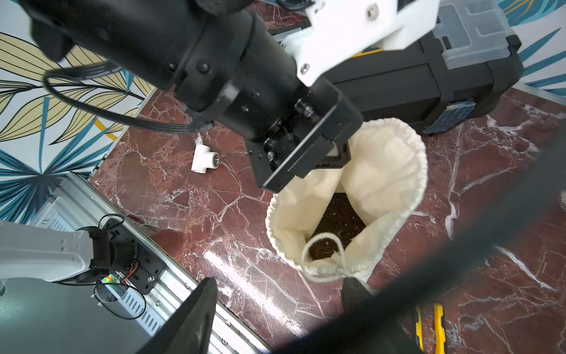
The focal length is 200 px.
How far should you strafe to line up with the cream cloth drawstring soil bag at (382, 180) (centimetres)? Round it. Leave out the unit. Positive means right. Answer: 10
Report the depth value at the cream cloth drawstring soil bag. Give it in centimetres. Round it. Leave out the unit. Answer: 19
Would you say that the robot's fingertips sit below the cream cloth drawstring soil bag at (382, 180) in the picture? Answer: yes
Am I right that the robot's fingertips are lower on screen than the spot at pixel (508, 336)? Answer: no
